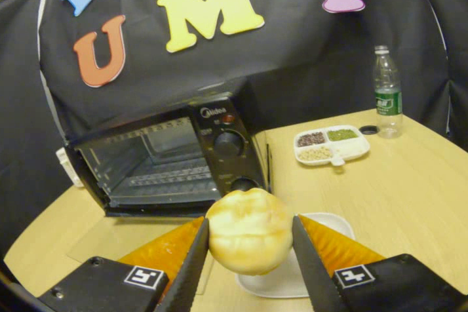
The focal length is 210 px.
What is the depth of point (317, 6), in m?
0.557
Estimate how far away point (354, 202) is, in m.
0.288
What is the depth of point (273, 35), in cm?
61.5
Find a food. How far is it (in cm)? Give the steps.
Pixel: (319, 153)
Edges: (298, 156), (331, 151)
Size in the image = √((331 − 298)² + (156 − 151)²) = 33 px
Real size ≈ 7.3 cm
Distance from the camera = focal length × real size ÷ size in the image = 210 × 7.3 ÷ 33 = 46.5 cm
